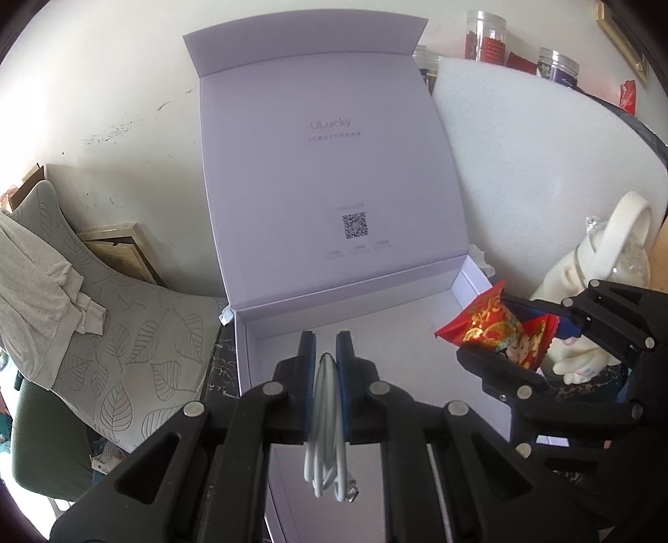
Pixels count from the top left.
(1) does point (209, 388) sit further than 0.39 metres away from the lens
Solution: nope
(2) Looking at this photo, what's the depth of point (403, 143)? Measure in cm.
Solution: 20.2
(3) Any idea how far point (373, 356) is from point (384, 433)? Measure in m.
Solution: 0.162
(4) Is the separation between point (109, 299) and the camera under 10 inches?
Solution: nope
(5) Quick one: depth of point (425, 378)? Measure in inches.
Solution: 8.0
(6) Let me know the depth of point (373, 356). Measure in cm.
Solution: 22.2
